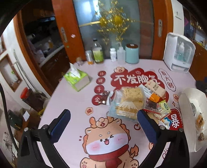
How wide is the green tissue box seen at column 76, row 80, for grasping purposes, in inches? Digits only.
3.9

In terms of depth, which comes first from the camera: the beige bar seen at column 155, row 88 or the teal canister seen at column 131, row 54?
beige bar

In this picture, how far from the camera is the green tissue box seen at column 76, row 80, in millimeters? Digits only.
397

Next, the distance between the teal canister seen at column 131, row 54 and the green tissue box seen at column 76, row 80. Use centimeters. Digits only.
40.3

